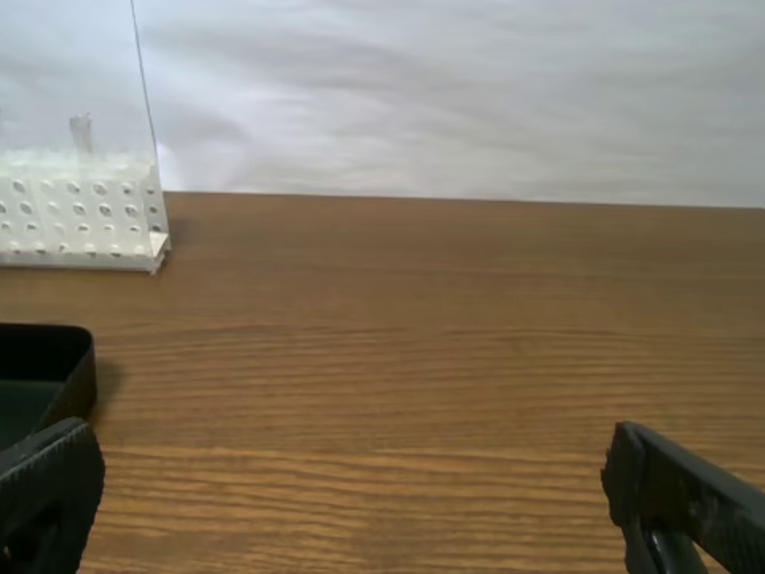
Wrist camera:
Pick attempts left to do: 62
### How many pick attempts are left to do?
There are 62 pick attempts left to do.

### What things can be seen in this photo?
Wooden table, white holed rack, dark tray, black gripper fingers, white backdrop

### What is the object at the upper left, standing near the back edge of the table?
A white rack with round holes

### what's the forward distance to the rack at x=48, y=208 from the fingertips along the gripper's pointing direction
34.6 cm

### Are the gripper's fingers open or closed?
The gripper's fingers are wide open.

